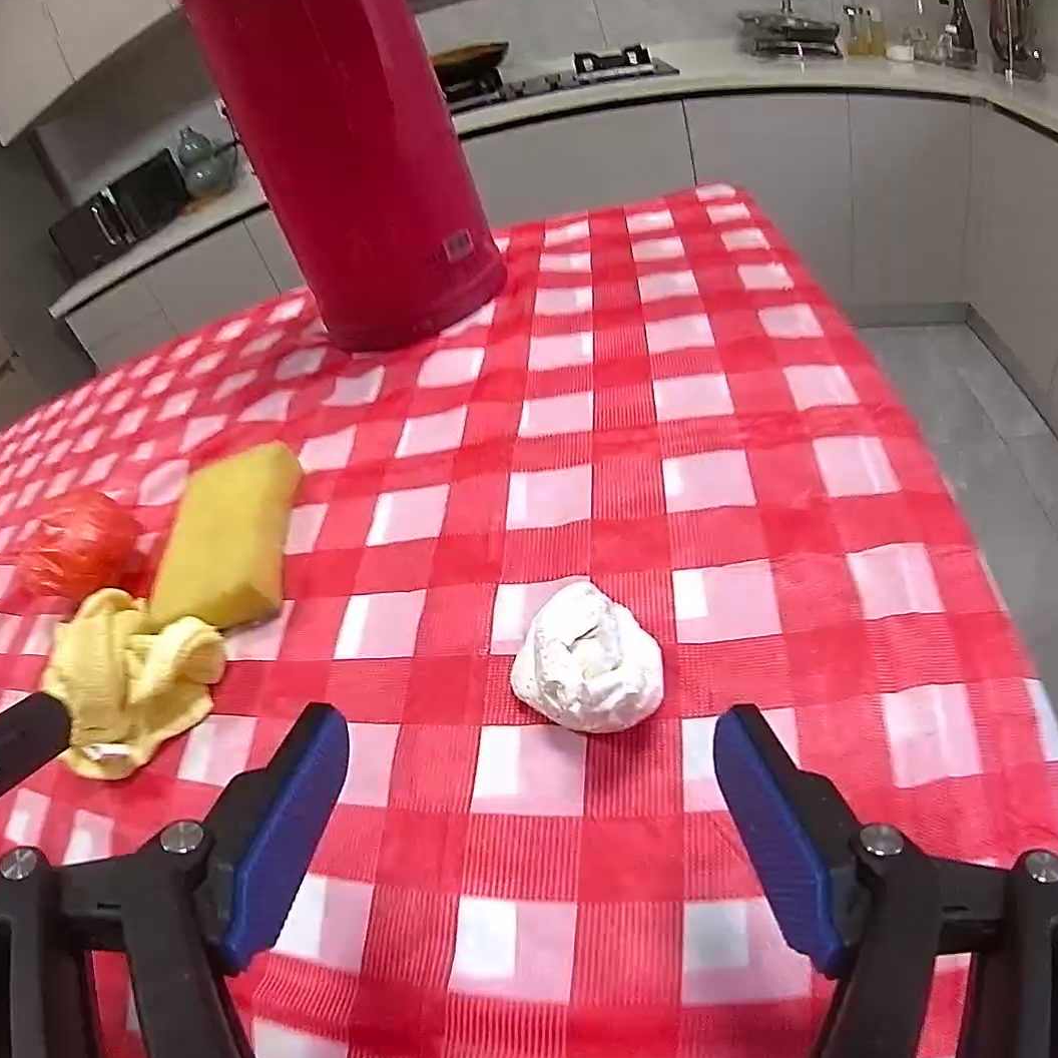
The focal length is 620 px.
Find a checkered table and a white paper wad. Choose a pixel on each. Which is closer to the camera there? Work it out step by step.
Checkered table: pixel (722, 420), depth: about 25.1 cm
White paper wad: pixel (589, 658), depth: about 16.4 cm
Comparison: 16.4 < 25.1
Answer: white paper wad
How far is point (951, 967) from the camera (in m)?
0.103
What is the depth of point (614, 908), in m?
0.144
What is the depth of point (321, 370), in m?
0.374
